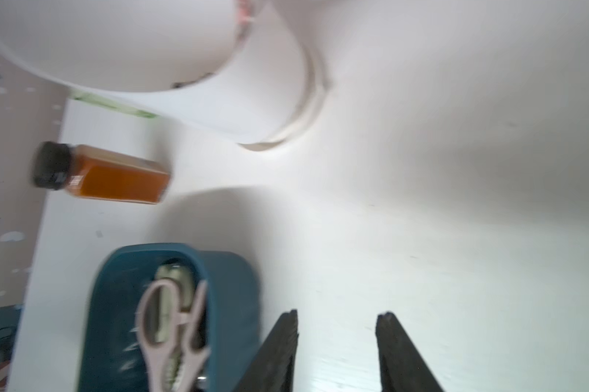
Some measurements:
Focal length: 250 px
Is the orange bottle within a radius of 60 centimetres around the gripper fingertips? (yes/no) -> Yes.
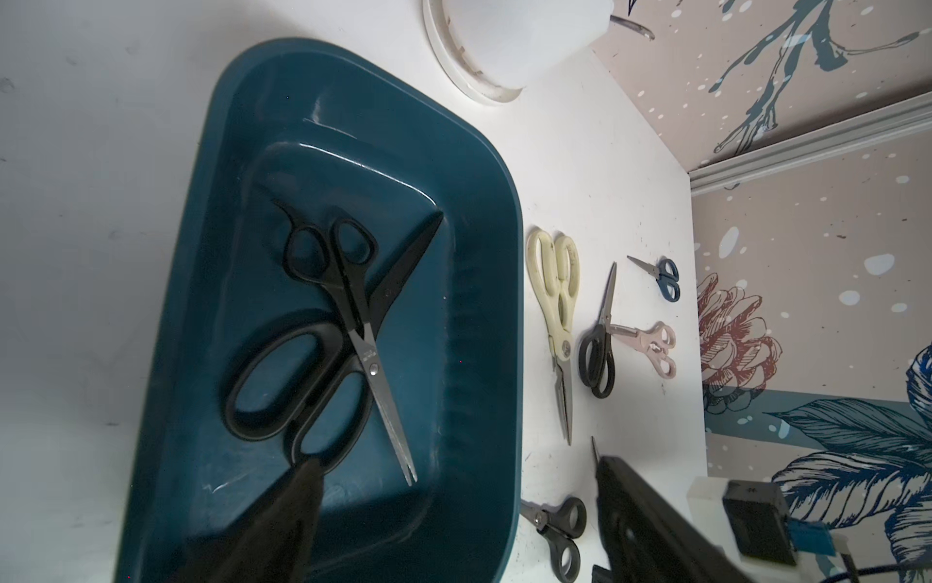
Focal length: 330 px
Is the cream-handled shears @ [555, 303] within a radius of 57 centimetres around the gripper fingertips? (yes/no) -> Yes.
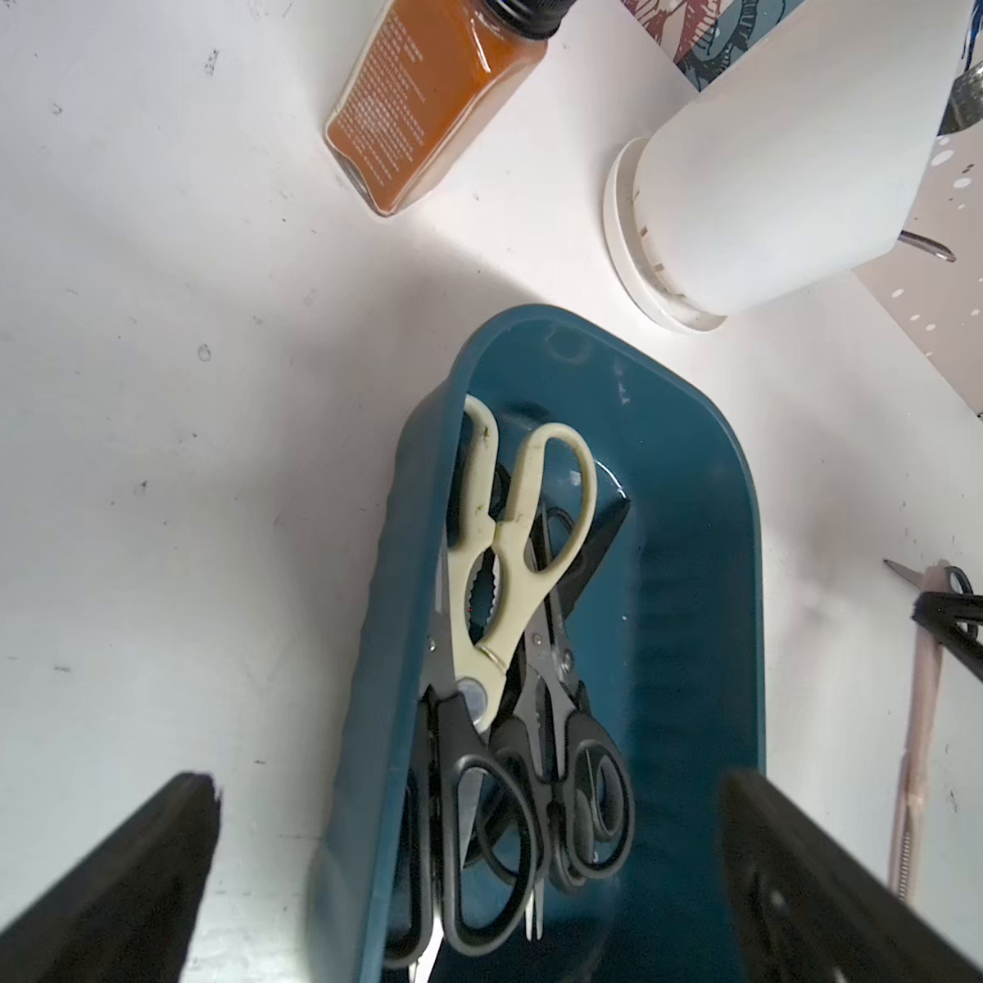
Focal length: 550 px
Is the shallow teal plastic storage box @ [695, 596] within a radius of 30 centimetres around the gripper fingertips? (yes/no) -> Yes.
